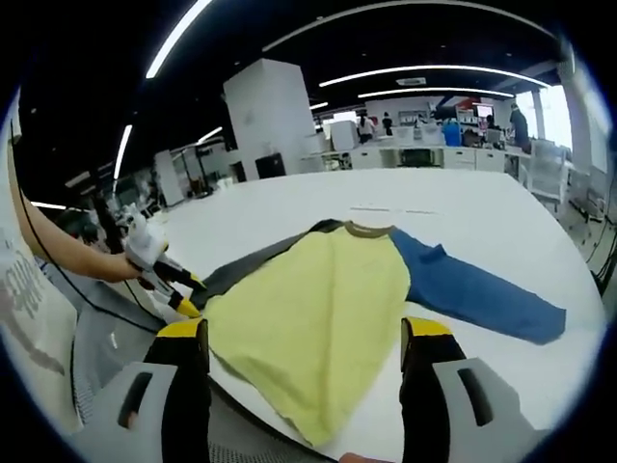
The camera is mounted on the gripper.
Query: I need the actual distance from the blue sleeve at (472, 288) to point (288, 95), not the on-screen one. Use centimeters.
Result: ~354.4cm
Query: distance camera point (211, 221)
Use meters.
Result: ~0.863m
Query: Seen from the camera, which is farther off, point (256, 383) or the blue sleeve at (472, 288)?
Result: the blue sleeve at (472, 288)
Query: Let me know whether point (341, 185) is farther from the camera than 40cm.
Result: yes
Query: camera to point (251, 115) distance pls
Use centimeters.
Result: ~285.9cm
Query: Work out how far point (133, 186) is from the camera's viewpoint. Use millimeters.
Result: ~4893mm
